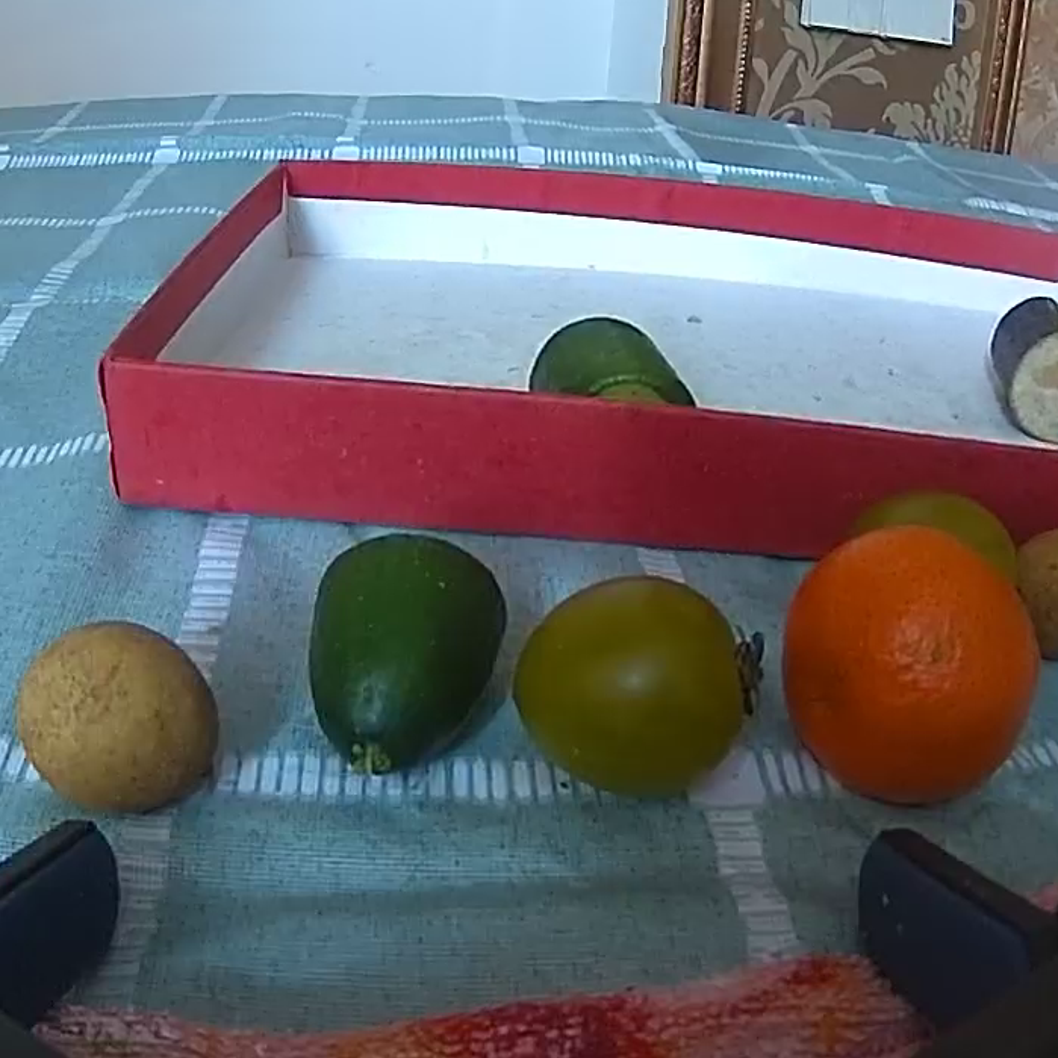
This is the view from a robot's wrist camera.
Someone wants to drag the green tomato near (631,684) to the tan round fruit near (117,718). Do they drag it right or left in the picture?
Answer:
left
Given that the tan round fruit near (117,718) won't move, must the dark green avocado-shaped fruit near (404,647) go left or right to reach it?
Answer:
left
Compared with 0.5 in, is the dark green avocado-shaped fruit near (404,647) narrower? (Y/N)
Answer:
N
